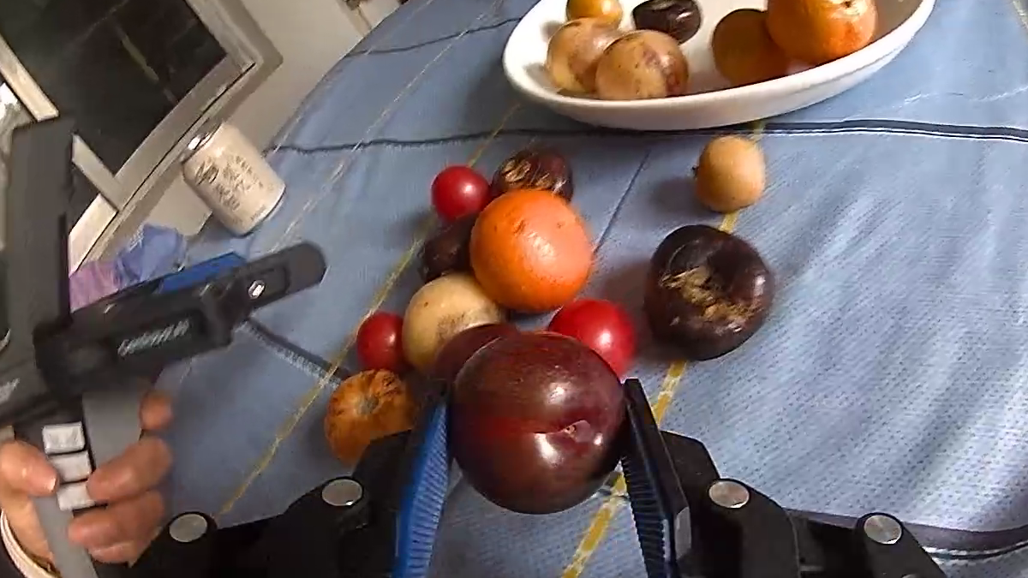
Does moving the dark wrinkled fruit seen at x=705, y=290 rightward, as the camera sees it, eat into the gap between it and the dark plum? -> No.
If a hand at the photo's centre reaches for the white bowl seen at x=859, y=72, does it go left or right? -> Right.
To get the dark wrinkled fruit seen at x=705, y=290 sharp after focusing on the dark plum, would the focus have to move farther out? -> Yes.
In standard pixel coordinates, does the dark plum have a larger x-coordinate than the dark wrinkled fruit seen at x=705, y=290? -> No.
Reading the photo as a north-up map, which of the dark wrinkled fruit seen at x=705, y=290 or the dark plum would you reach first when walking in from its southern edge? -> The dark plum.
